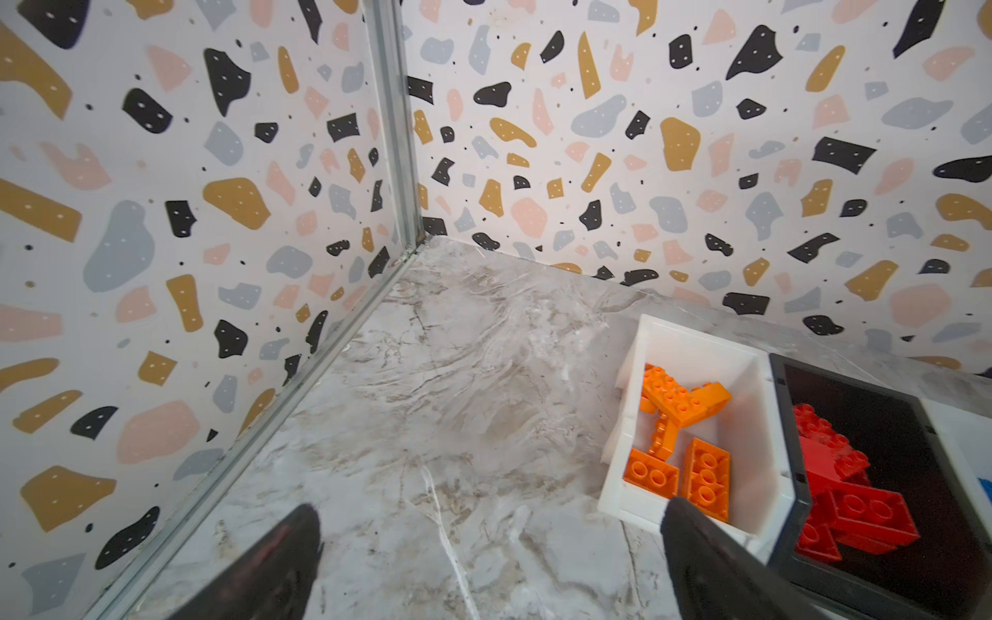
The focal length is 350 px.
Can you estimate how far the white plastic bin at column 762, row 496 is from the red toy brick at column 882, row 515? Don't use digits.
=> One hundred five millimetres.
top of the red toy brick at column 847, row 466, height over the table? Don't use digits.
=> Fifty-four millimetres.
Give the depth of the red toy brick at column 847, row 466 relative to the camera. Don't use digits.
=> Two hundred ninety millimetres.
